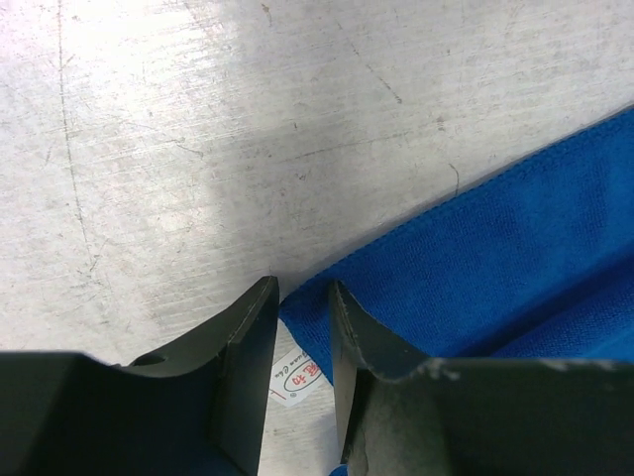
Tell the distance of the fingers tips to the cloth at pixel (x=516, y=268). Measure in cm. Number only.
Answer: 8.7
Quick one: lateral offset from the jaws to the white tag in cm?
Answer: 0.4 to the left
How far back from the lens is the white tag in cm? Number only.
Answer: 17.8
